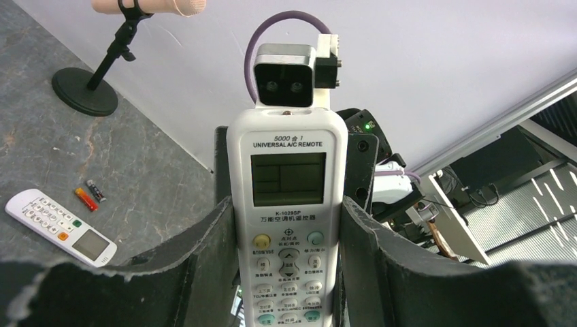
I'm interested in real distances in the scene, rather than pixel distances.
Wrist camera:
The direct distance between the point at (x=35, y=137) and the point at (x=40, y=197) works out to 12.6 centimetres.
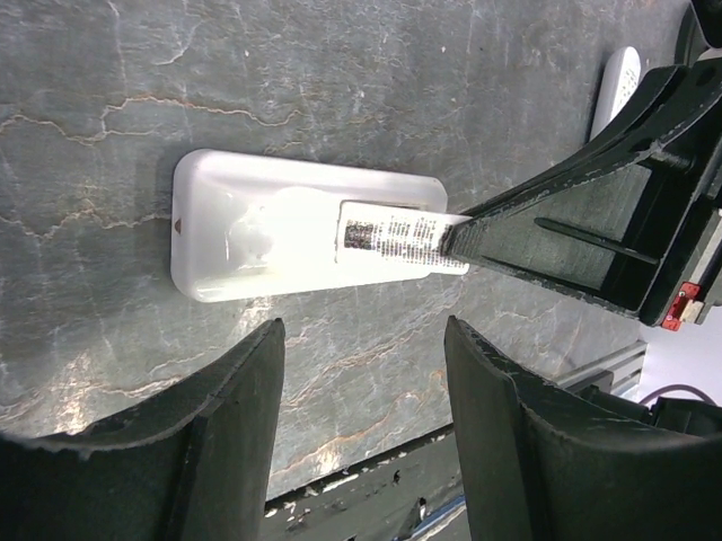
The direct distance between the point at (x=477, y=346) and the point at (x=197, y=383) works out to 6.5 centimetres.
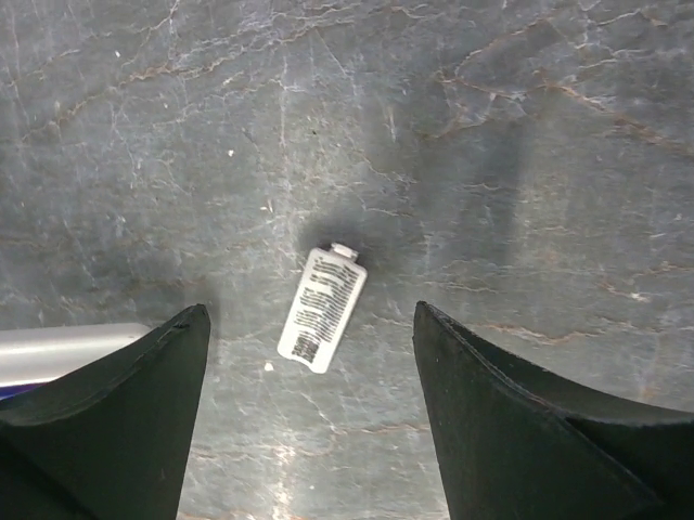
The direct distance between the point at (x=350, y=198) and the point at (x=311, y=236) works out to 2.3 centimetres.
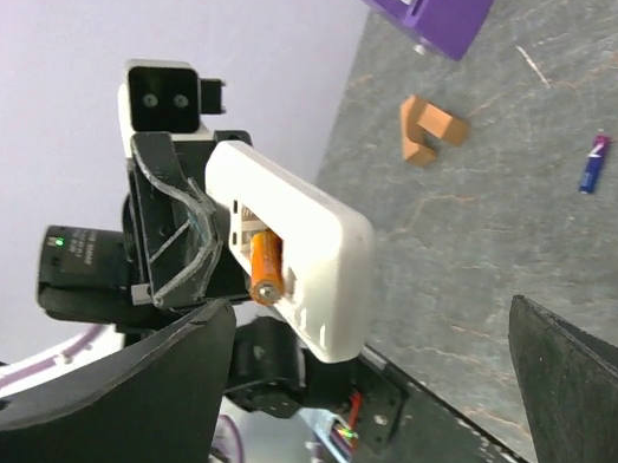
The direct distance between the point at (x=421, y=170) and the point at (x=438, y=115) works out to 6.9 centimetres.
